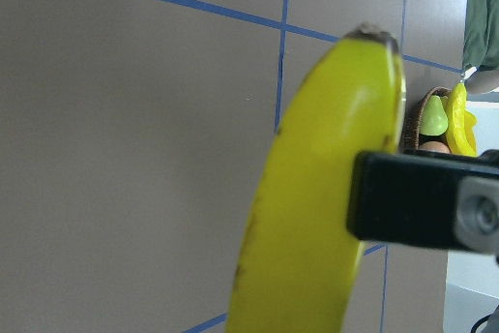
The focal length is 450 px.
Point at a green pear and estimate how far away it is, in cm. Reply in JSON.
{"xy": [433, 125], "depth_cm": 95.9}
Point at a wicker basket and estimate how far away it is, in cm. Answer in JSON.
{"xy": [412, 138], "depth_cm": 96.8}
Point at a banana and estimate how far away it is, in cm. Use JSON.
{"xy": [300, 256], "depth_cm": 11.6}
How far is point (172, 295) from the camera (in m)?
0.529
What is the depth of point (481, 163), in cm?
11.3
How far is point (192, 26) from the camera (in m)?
0.526
